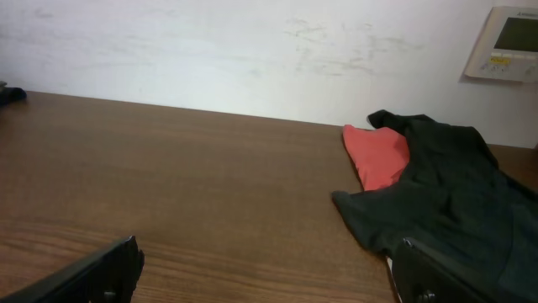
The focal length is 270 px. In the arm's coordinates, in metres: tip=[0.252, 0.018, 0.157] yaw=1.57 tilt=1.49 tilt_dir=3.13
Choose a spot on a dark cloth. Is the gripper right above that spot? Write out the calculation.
Dark cloth: at (455, 205)
Spot straight below the gripper: below the image
Gap right in the image ≈ 0.269 m
Gap up in the image ≈ 0.221 m
Image right, in the arm's axes = (cos(yaw), sin(yaw)) = (cos(1.57), sin(1.57)) = (0.001, 1.000)
Image up, in the arm's axes = (-sin(yaw), cos(yaw)) = (-1.000, 0.001)
Move = gap right × image right + gap up × image up = 0.269 × (0.001, 1.000) + 0.221 × (-1.000, 0.001) = (-0.221, 0.269) m
Target = tip + move = (0.252, 0.018) + (-0.221, 0.269) = (0.031, 0.287) m
Distance to move = √((-0.221)² + 0.269²) = 0.348 m
Lined up (within 0.02 m)? 0.348 ≥ 0.02, so no
